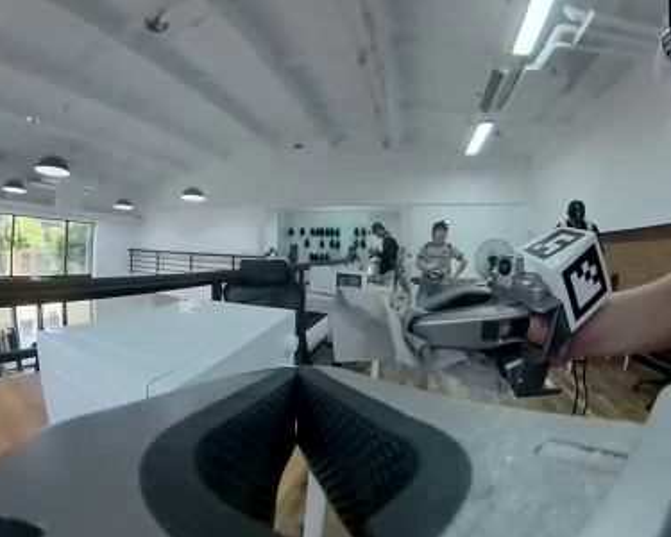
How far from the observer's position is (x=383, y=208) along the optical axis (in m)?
5.557

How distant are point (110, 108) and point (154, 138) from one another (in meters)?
1.371

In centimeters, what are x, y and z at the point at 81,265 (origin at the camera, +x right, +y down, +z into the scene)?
(-617.7, 14.1, 500.2)

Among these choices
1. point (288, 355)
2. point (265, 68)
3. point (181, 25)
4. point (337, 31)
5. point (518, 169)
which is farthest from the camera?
point (518, 169)

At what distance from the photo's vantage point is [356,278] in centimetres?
241.8

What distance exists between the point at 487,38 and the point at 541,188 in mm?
3441

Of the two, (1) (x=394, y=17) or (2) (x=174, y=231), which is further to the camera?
(2) (x=174, y=231)

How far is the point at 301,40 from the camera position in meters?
2.467

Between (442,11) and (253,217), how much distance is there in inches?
192.76

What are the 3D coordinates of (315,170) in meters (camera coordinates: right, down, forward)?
(-0.400, -2.103, 5.577)

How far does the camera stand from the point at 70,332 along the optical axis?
34.5 centimetres

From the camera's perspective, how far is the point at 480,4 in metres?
1.782

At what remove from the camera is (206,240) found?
5.616 m

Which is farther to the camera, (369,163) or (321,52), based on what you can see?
(369,163)

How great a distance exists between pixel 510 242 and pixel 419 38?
422.1cm

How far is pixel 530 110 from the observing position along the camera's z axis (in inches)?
137.63

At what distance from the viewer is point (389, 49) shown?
8.067ft

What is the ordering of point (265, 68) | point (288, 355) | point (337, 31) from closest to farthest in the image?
1. point (288, 355)
2. point (337, 31)
3. point (265, 68)

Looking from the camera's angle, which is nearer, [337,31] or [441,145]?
[337,31]

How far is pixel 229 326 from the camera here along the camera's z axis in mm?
535

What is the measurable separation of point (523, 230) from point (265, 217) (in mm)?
5355

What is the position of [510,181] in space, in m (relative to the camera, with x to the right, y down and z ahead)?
(3.676, -1.680, 5.022)

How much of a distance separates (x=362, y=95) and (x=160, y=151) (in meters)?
4.483
